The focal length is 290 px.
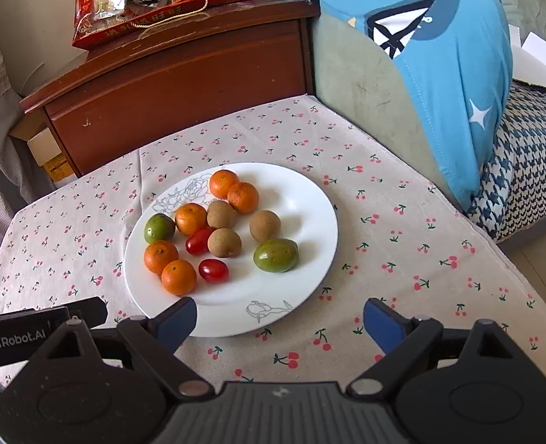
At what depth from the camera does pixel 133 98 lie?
39.2cm

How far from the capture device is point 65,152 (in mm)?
413

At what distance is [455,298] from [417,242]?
0.208ft

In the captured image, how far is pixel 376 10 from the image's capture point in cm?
23.7

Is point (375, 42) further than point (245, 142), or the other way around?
point (245, 142)

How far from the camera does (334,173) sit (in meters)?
0.321

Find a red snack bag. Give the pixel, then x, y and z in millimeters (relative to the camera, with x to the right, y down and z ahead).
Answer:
(158, 2), at (-232, -441, 436)

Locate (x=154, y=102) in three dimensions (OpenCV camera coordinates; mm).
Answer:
(-186, -187, 409)

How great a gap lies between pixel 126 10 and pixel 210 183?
1.513 feet

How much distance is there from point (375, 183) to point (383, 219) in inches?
1.81

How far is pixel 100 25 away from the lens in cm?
43.3

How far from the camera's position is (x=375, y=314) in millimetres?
113

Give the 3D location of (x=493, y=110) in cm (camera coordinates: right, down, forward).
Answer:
(19.3, -10.1, 19.2)

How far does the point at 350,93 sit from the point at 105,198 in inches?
14.41

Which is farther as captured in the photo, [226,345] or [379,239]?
[379,239]

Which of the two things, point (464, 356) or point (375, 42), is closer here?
point (464, 356)

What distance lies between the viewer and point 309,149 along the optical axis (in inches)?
14.07

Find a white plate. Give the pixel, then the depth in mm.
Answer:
(308,204), 281 mm

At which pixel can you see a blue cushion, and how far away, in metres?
(442, 66), 0.194 metres

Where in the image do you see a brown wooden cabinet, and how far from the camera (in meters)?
[189,85], 0.408 meters

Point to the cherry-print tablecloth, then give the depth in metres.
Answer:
(402, 243), 0.244 metres

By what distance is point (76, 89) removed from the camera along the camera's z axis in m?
0.344
